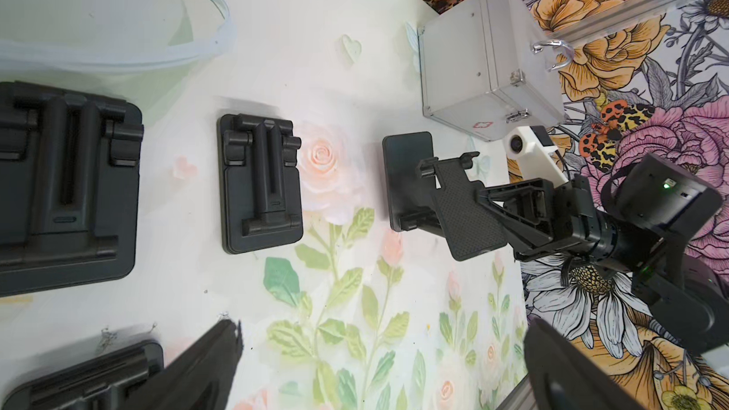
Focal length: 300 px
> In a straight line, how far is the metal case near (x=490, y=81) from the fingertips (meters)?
0.405
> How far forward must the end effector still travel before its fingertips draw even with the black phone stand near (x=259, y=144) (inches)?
7.2
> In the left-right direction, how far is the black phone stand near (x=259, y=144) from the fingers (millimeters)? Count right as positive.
-111
